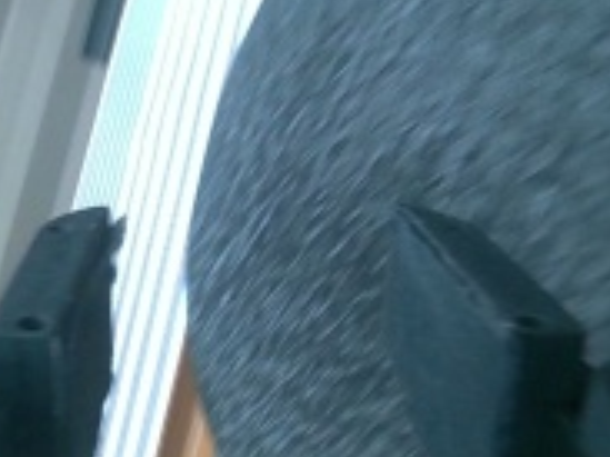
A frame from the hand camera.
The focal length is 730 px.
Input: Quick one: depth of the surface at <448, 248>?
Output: Somewhere near 96 millimeters.
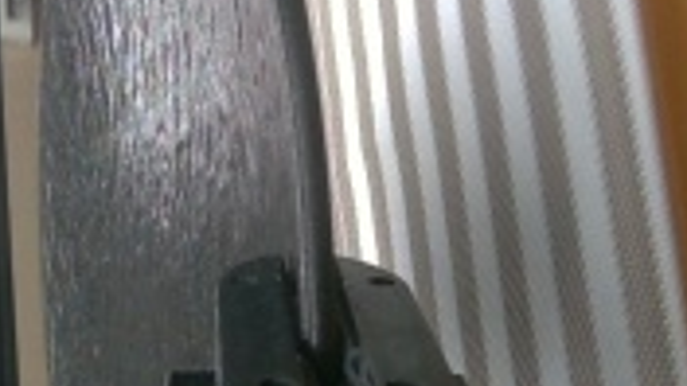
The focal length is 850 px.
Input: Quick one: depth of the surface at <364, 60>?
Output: Somewhere near 325 millimeters.
